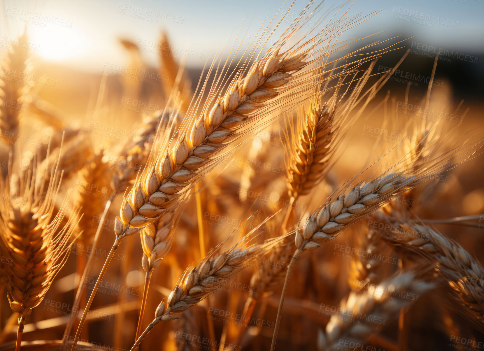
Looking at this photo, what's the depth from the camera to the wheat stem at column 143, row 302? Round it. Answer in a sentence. The wheat stem at column 143, row 302 is at a depth of 12 centimetres.
